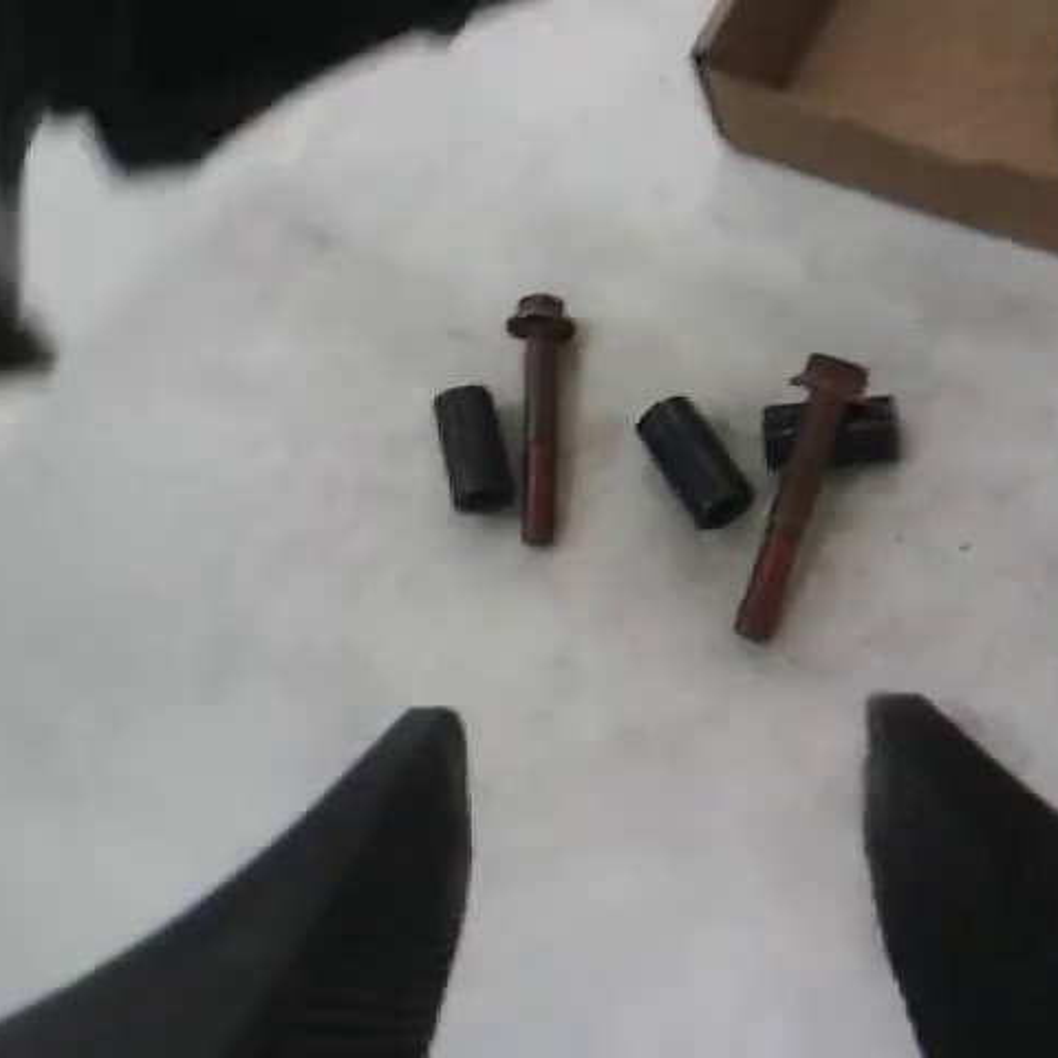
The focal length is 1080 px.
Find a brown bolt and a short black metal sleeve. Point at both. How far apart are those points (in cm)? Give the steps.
Brown bolt: at (832, 380), depth ≈ 26.4 cm
Short black metal sleeve: at (706, 479), depth ≈ 27.6 cm
Gap in the image plane ≈ 3.9 cm
Depth gap = 27.6 − 26.4 = 1.2 cm
Straight-line distance = √(gap in the image plane² + depth gap²) = √(3.9² + 1.2²) = 4.1 cm
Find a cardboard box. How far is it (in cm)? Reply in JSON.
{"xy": [935, 104], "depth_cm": 31.9}
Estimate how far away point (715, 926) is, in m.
0.25
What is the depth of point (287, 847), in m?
0.09
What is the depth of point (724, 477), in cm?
27.6
